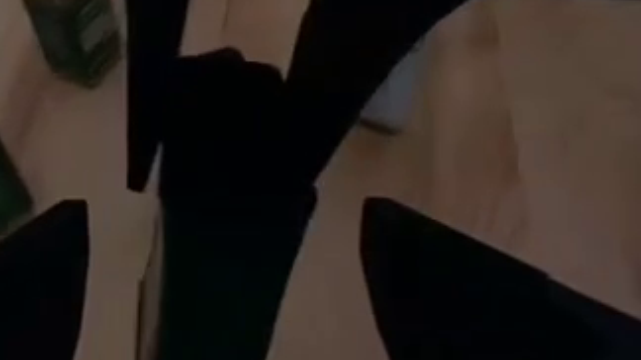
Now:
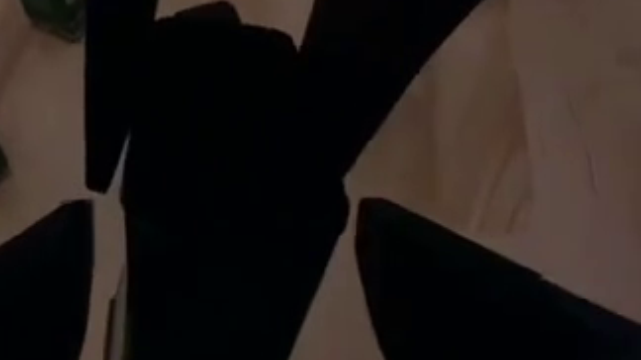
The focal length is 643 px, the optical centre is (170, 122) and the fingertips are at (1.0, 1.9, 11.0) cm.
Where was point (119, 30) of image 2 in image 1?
[151, 64]
